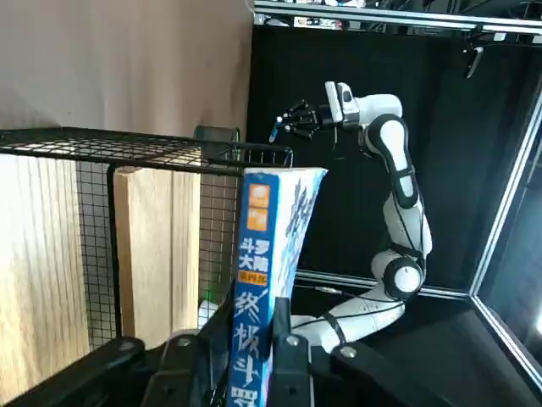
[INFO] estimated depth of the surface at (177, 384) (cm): 8
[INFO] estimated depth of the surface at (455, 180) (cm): 136
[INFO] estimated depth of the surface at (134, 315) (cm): 23
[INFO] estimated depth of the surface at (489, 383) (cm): 109
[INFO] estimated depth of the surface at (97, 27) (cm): 39
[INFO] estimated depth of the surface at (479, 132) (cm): 130
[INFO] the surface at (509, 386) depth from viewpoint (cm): 109
